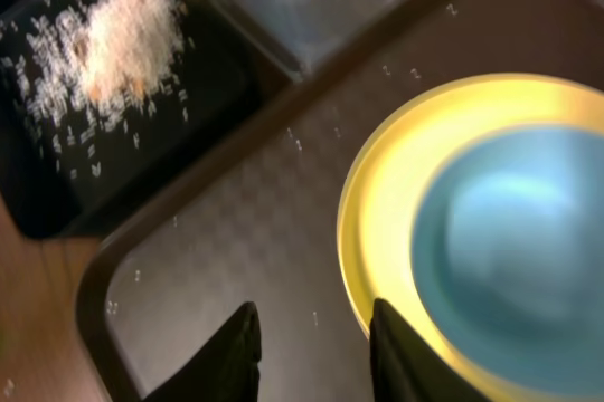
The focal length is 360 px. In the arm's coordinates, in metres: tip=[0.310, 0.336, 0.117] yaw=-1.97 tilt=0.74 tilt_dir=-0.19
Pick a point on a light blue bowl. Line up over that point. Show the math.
Light blue bowl: at (540, 246)
Spot straight below the gripper: (348, 318)
Error right in the picture ~ 0.108 m
Error up in the picture ~ 0.040 m
Picture right, in the arm's axes = (cos(yaw), sin(yaw)) = (cos(-1.97), sin(-1.97)) = (-0.389, -0.921)
Picture up, in the arm's axes = (-sin(yaw), cos(yaw)) = (0.921, -0.389)
Move = error right * picture right + error up * picture up = 0.108 * (-0.389, -0.921) + 0.040 * (0.921, -0.389) = (-0.005, -0.115) m
Goal = tip + move = (0.310, 0.336) + (-0.005, -0.115) = (0.305, 0.221) m
Distance to move = sqrt((-0.005)**2 + (-0.115)**2) = 0.115 m
Already lined up (within 0.02 m)? 0.115 >= 0.02, so no
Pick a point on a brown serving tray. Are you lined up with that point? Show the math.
Brown serving tray: at (227, 241)
Spot straight below the gripper: (348, 318)
Error right in the picture ~ -0.078 m
Error up in the picture ~ 0.048 m
Picture right, in the arm's axes = (cos(yaw), sin(yaw)) = (cos(-1.97), sin(-1.97)) = (-0.389, -0.921)
Picture up, in the arm's axes = (-sin(yaw), cos(yaw)) = (0.921, -0.389)
Move = error right * picture right + error up * picture up = -0.078 * (-0.389, -0.921) + 0.048 * (0.921, -0.389) = (0.075, 0.053) m
Goal = tip + move = (0.310, 0.336) + (0.075, 0.053) = (0.385, 0.389) m
Distance to move = sqrt(0.075**2 + 0.053**2) = 0.092 m
Lined up (within 0.02 m)? 0.092 >= 0.02, so no
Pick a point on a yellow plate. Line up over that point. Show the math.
Yellow plate: at (461, 112)
Spot straight below the gripper: (348, 318)
Error right in the picture ~ 0.071 m
Error up in the picture ~ 0.117 m
Picture right, in the arm's axes = (cos(yaw), sin(yaw)) = (cos(-1.97), sin(-1.97)) = (-0.389, -0.921)
Picture up, in the arm's axes = (-sin(yaw), cos(yaw)) = (0.921, -0.389)
Move = error right * picture right + error up * picture up = 0.071 * (-0.389, -0.921) + 0.117 * (0.921, -0.389) = (0.080, -0.111) m
Goal = tip + move = (0.310, 0.336) + (0.080, -0.111) = (0.390, 0.225) m
Distance to move = sqrt(0.080**2 + (-0.111)**2) = 0.137 m
Already lined up (within 0.02 m)? 0.137 >= 0.02, so no
